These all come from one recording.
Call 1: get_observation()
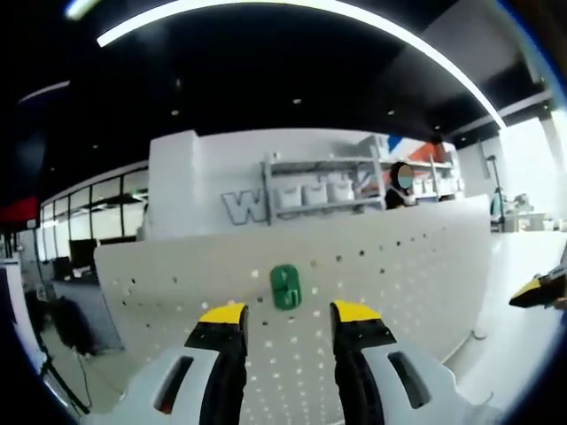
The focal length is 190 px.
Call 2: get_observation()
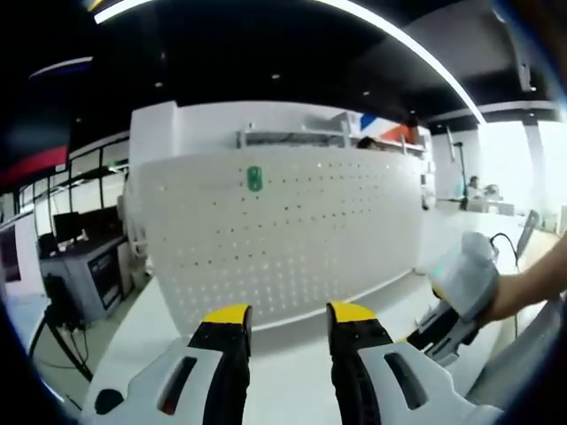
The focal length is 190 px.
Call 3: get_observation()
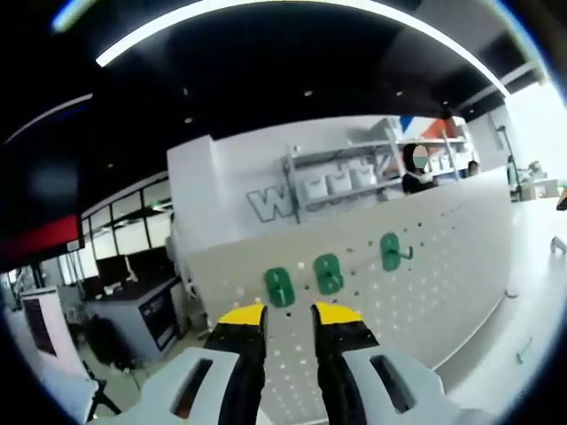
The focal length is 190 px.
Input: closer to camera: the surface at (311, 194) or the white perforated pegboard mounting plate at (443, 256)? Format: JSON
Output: {"result": "white perforated pegboard mounting plate at (443, 256)"}
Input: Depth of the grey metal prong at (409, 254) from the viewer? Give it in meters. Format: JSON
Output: {"result_m": 0.19}
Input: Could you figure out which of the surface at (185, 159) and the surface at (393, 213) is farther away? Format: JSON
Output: {"result": "surface at (185, 159)"}
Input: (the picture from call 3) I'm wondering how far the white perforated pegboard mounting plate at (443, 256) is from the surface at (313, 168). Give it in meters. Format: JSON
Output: {"result_m": 2.63}
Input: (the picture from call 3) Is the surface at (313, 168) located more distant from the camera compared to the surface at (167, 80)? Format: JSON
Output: {"result": true}
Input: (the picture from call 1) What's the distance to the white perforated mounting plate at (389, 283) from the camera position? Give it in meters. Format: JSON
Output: {"result_m": 0.18}
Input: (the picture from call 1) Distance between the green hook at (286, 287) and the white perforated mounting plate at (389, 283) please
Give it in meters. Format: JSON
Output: {"result_m": 0.12}
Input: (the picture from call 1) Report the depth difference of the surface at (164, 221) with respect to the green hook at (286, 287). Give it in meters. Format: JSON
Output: {"result_m": 1.97}
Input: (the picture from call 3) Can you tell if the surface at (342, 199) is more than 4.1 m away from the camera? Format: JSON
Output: {"result": false}
